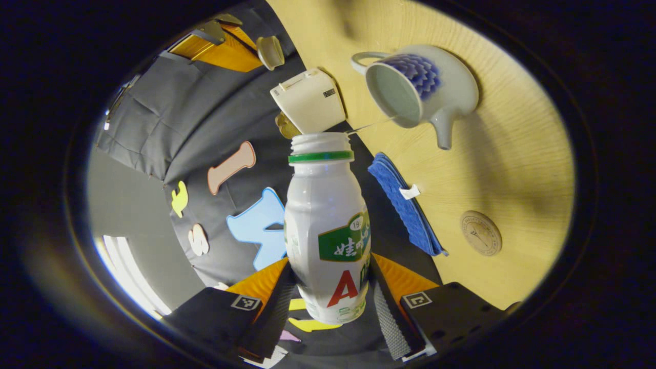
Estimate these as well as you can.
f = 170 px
Pixel (x=268, y=201) is at a depth of 578 mm.
Measured from the camera, pixel (x=239, y=272) is 626 mm away.
From where the picture was taken, pixel (x=234, y=249) is about 622 mm away.
Looking through the camera, pixel (x=398, y=186) is about 390 mm away.
